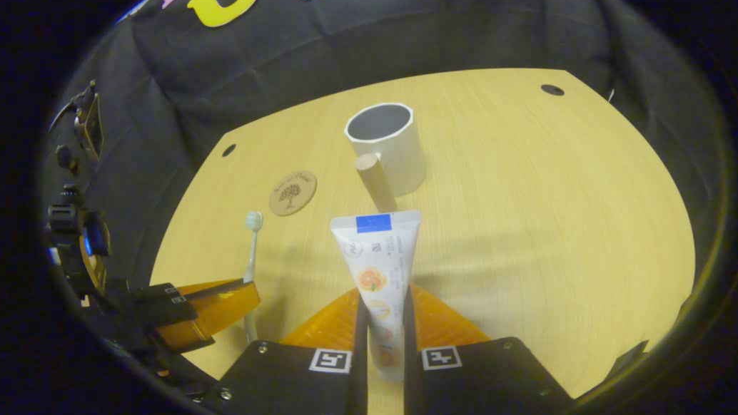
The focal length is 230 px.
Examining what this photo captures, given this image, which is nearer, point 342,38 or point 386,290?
point 386,290

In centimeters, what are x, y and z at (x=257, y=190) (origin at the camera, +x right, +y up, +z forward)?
(-20.9, 3.3, 39.1)

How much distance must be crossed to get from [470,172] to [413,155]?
86 millimetres

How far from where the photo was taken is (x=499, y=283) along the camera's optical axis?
0.185 meters

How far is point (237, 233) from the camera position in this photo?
343mm

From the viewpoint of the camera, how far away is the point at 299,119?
52.2 cm

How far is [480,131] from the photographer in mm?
308

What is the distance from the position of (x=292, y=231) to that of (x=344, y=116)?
303 mm

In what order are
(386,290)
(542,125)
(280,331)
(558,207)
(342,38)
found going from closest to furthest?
(386,290)
(558,207)
(280,331)
(542,125)
(342,38)

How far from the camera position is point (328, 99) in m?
0.550

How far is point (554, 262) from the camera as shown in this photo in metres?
0.171

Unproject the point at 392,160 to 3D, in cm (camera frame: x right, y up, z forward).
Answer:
(2.5, 5.6, 23.8)

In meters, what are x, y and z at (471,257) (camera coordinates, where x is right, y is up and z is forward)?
(0.103, -0.058, 0.212)

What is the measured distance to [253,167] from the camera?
1.476 feet

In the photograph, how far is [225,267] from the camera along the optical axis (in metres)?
0.308

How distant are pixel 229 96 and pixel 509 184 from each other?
906 mm

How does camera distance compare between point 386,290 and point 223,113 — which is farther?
point 223,113

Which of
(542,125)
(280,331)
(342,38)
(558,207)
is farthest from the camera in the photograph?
(342,38)

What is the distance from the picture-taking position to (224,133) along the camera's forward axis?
31.75 inches

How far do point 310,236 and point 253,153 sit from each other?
34.3 centimetres

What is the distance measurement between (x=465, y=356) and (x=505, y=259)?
0.168 metres

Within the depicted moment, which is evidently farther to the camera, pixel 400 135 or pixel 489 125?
pixel 489 125

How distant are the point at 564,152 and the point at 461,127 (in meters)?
0.175
